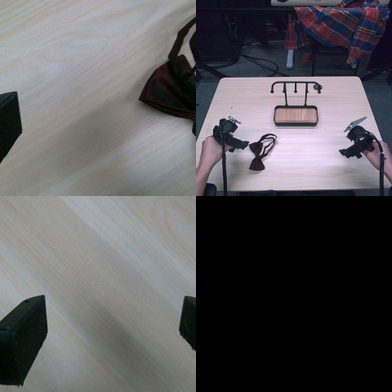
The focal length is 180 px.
Find the depth of the surface at [167, 69]. Roughly 0.15 metres from the viewpoint.
What depth does the camera see the surface at [110, 122] at? 0.15 metres.
Is the surface at [11, 162] in excess of 0.08 metres from the lens? Yes
How far does the camera sit from the surface at [51, 124]? Maybe 0.15 metres.
Checking: how far is the surface at [68, 159] from my camera right now? About 0.15 metres from the camera.
From the camera's point of view, is the surface at [2, 169] more than 0.2 metres away? No
Along the viewing direction, how far away is the surface at [83, 97]? Close to 0.16 metres.
